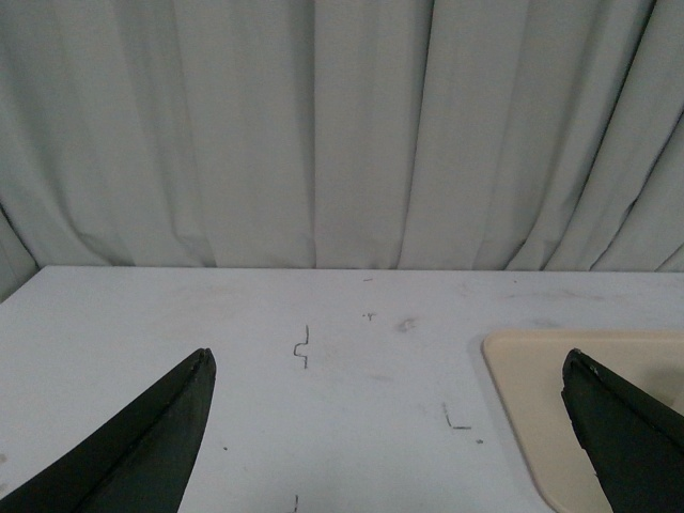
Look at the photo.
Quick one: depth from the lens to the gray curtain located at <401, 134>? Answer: 48.5 centimetres
